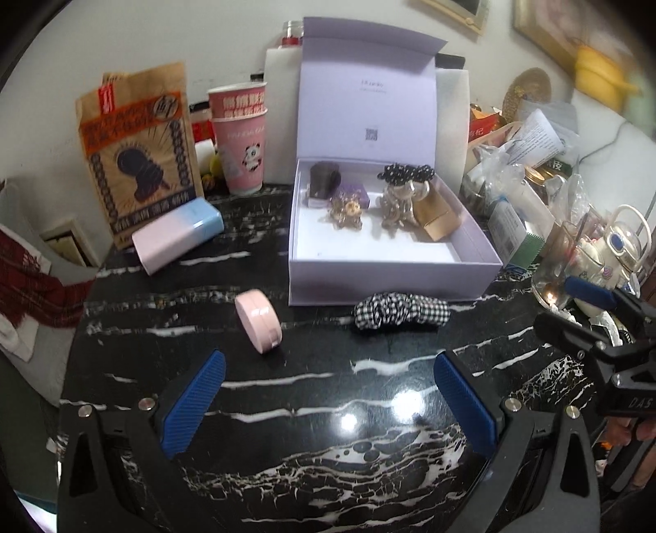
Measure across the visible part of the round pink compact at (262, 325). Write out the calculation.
True span ≈ 4.8 cm
Endpoints: (246, 292), (273, 347)
Span in pixels = √((273 - 246)² + (347 - 292)²) = 61 px
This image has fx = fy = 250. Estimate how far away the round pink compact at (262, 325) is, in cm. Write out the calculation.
Depth = focal length · true span / span in pixels = 250 · 4.8 / 61 = 19.7 cm
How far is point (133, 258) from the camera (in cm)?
27.5
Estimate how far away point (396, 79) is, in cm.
30.0
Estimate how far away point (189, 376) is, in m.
0.082
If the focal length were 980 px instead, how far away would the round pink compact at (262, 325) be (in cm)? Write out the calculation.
Depth = focal length · true span / span in pixels = 980 · 4.8 / 61 = 77.1 cm
